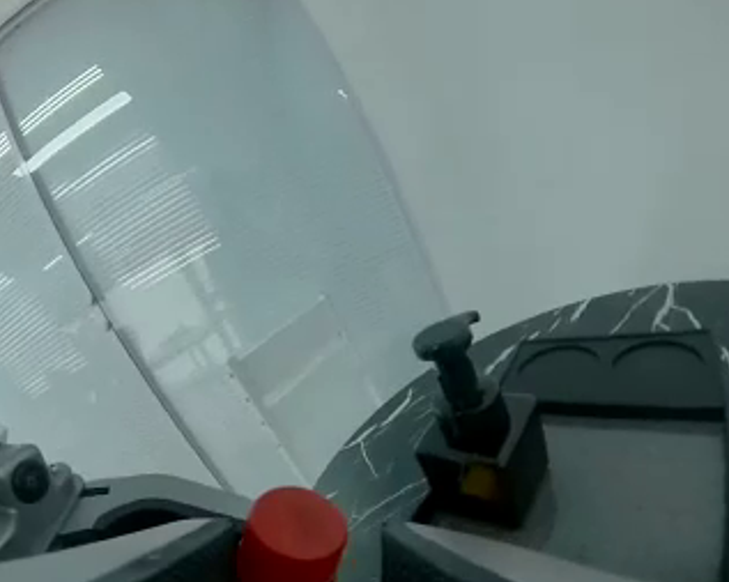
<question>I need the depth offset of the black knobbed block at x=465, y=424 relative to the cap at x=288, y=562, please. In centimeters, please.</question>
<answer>12.7</answer>
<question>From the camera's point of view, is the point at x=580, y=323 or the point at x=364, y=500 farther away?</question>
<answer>point at x=580, y=323</answer>
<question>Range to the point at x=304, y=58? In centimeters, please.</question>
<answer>106.3</answer>
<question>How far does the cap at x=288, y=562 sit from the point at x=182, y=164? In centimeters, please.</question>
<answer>124.0</answer>
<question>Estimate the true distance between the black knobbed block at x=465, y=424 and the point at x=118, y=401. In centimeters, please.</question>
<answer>140.5</answer>
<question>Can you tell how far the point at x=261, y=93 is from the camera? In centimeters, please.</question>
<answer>105.9</answer>
